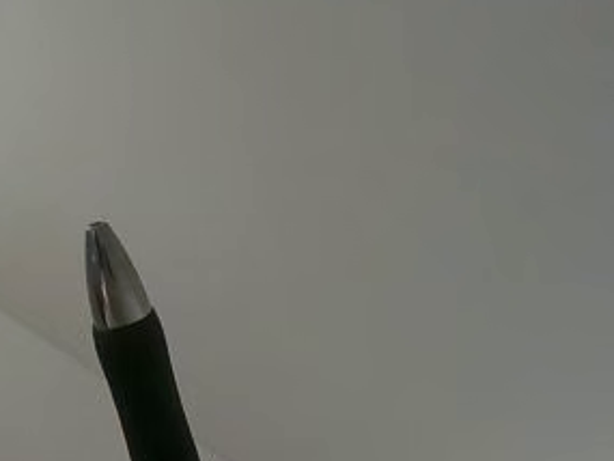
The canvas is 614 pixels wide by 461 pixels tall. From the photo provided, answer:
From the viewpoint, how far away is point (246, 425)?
29.38 inches

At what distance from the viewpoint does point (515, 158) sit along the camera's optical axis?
0.340 metres

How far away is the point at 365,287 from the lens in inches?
18.38

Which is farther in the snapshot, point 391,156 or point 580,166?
point 391,156

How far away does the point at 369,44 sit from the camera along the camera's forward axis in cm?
32.8

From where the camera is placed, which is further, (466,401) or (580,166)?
(466,401)

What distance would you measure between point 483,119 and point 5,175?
1.319 feet

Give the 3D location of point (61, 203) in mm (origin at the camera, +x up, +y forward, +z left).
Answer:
(20, 599, 178)

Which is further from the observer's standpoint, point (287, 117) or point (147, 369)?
point (287, 117)

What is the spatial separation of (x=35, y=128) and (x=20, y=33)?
8.9 centimetres

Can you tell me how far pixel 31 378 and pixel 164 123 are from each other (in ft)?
1.989

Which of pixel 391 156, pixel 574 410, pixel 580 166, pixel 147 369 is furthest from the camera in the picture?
pixel 574 410

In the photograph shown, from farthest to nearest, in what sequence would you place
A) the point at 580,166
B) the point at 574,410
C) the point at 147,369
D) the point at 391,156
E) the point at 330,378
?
the point at 330,378
the point at 574,410
the point at 391,156
the point at 580,166
the point at 147,369

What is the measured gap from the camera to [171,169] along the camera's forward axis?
47.3cm

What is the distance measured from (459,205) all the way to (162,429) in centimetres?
25.3

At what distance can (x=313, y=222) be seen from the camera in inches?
17.32

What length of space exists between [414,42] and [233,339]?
13.55 inches

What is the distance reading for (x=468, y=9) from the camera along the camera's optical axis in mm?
295

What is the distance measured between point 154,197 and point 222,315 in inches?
4.71

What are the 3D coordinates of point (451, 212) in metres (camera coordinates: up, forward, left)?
(0.008, 0.382, -0.061)

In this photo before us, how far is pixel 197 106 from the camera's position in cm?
41.3

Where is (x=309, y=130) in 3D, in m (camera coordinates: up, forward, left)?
(0.044, 0.384, 0.000)

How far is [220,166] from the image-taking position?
443 millimetres
